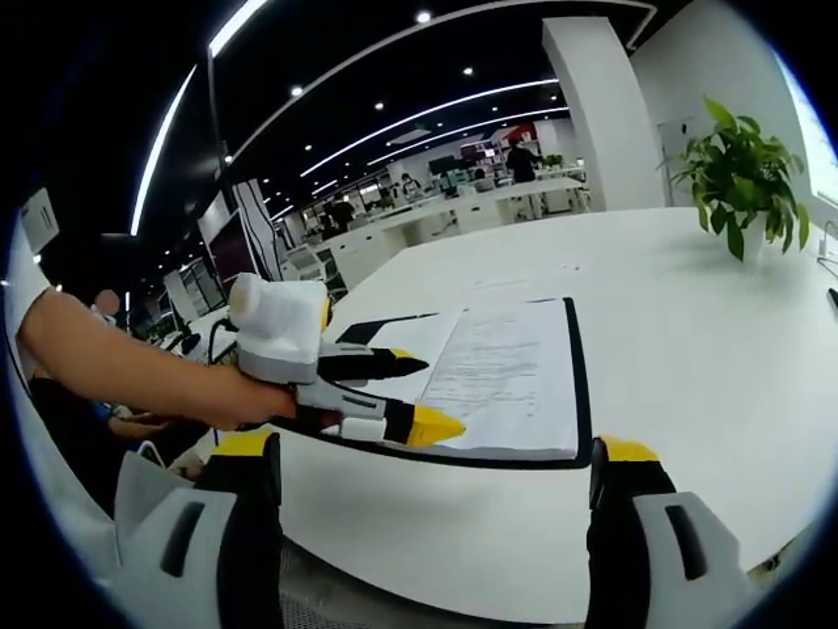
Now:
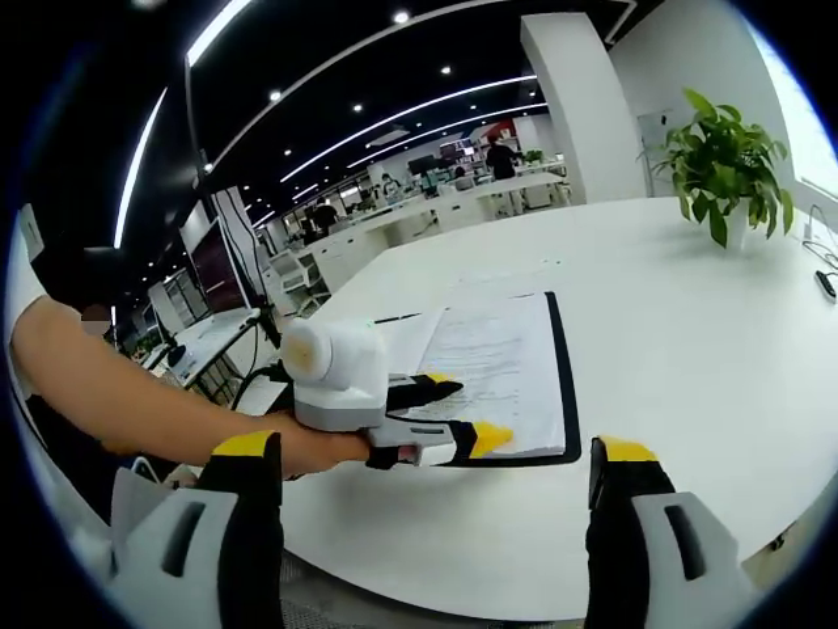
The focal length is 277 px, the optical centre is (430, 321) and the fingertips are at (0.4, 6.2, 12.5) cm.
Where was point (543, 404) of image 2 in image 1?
[557, 407]
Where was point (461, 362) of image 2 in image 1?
[478, 362]
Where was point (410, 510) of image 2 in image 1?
[414, 507]
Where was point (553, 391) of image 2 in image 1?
[567, 394]
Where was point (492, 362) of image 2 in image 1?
[509, 363]
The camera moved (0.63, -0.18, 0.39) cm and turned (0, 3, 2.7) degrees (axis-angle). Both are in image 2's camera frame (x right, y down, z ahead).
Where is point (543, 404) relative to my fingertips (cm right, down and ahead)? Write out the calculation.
In image 1: (557, 407)
Lens distortion: too large to triangulate
Depth by eye ≈ 25.2 cm
Right of the camera ≈ 11.3 cm
Down from the camera ≈ 8.3 cm
From the fingertips = (right, down, depth) − fingertips = (11.3, 8.3, 25.2) − (0.4, 6.2, 12.5) = (10.9, 2.1, 12.7) cm
Between the fingers? no
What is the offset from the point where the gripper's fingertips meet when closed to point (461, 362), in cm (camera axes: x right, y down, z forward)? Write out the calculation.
In image 1: (478, 362)
Lens distortion: small
Corrected for the turn = (478, 362) rotated by (0, -3, -2.7) degrees = (465, 360)
Shift in x = 465 − 461 = 4 px, too small to triangulate
Depth by eye ≈ 35.8 cm
Right of the camera = (x − centre x) × depth / focal length = (461 − 430) × 35.8 / 277 = 4.0 cm
Down from the camera = (y − centre y) × depth / focal length = (362 − 321) × 35.8 / 277 = 5.3 cm
From the fingertips = (right, down, depth) − fingertips = (4.0, 5.3, 35.8) − (0.4, 6.2, 12.5) = (3.6, -0.9, 23.3) cm
Between the fingers? no
